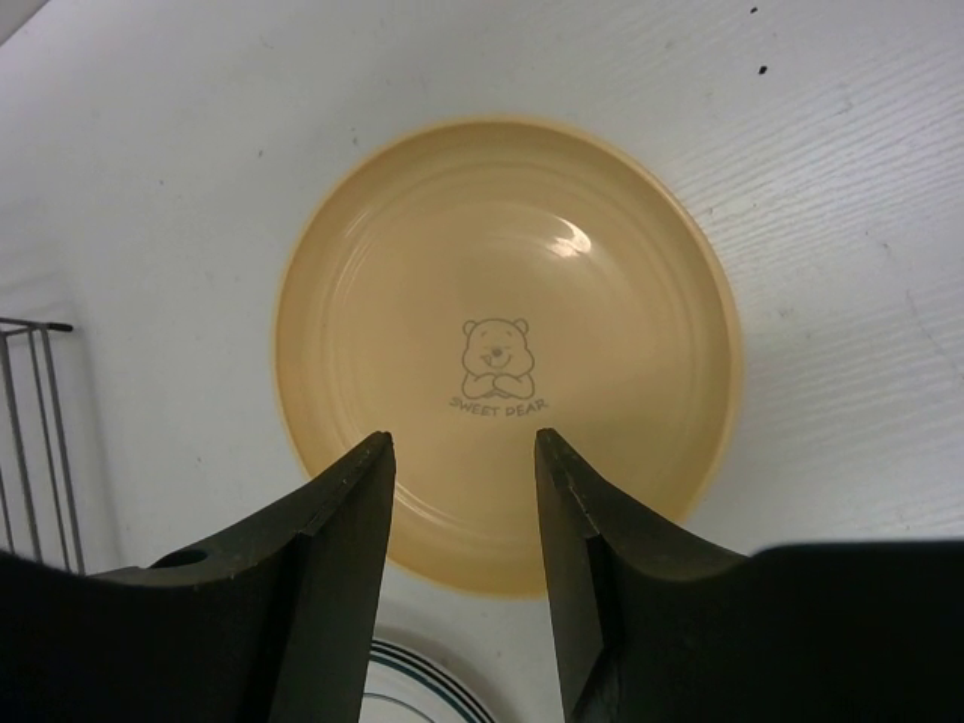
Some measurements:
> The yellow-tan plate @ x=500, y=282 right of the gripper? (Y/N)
Y
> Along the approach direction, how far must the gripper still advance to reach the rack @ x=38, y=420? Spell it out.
fifteen centimetres
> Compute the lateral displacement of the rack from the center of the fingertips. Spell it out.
thirty centimetres to the left
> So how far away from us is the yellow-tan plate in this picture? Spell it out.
twenty-seven centimetres
